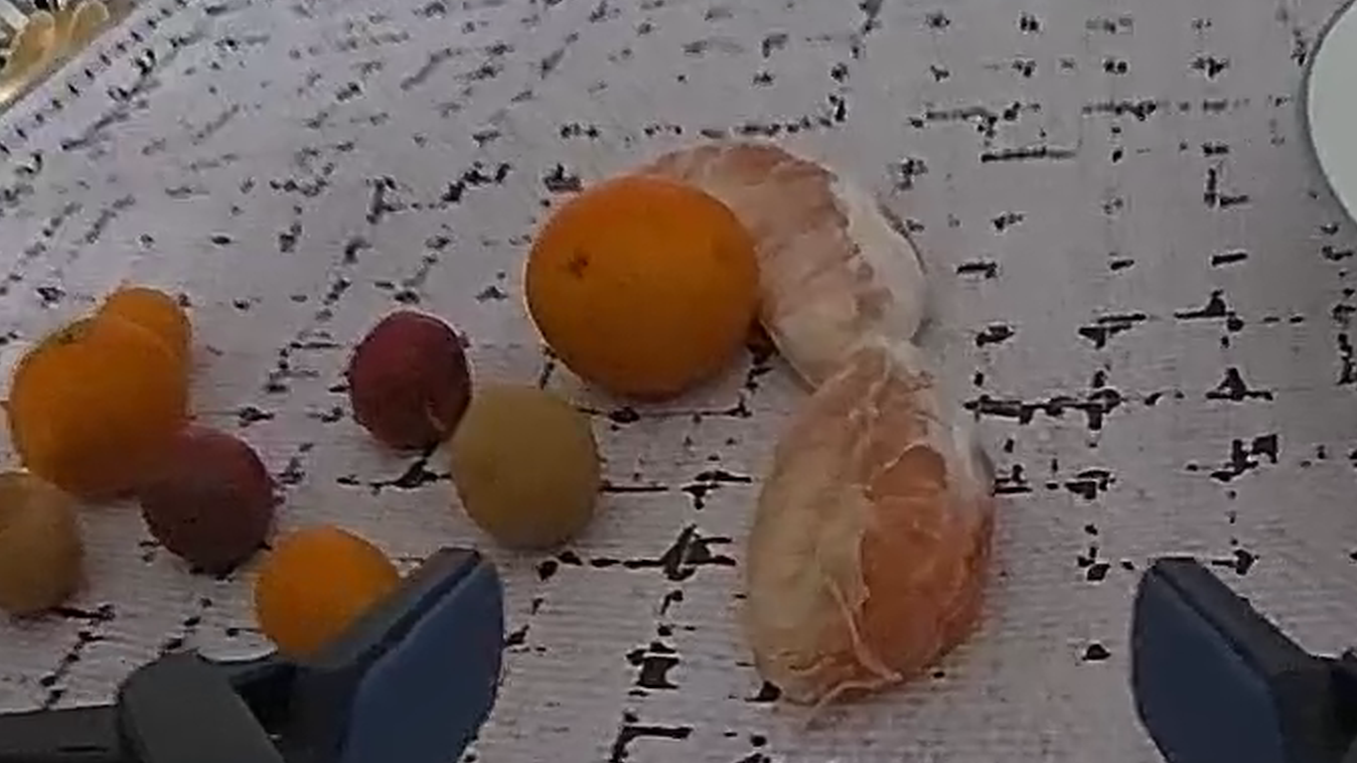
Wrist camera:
If this photo were rotated 90 degrees counterclockwise, would the peeled citrus segment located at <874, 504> be below or above the small orange fruit located at <641, 276>? Above.
Starting above the small orange fruit located at <641, 276>, does the gripper need to move left in the image to reach the peeled citrus segment? No.
